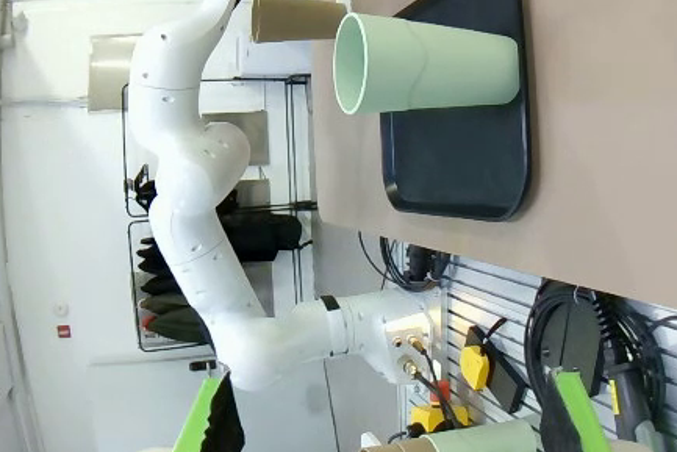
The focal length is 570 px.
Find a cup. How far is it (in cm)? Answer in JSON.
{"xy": [393, 63], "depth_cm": 43.9}
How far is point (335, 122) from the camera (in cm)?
103.4
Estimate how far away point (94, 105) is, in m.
3.672
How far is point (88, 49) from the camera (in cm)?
364.5
